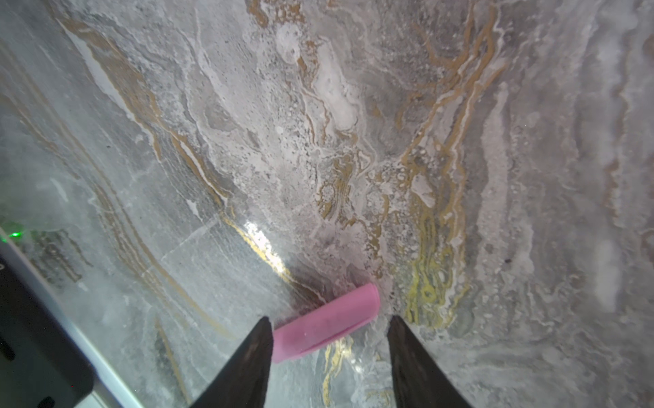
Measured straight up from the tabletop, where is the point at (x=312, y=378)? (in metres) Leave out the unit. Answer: 0.00
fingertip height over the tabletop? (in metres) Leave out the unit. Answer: 0.02
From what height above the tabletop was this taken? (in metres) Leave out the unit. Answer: 0.11
